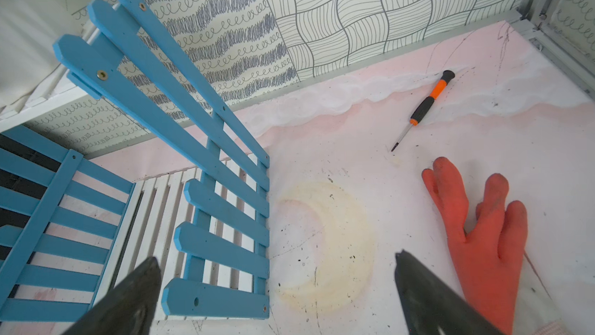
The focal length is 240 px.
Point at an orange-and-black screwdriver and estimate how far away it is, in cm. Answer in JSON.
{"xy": [448, 75], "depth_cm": 34.9}
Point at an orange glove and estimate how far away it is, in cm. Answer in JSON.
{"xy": [486, 252], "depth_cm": 22.1}
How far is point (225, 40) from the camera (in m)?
0.427
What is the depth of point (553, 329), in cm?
19.2
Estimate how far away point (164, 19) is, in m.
0.395
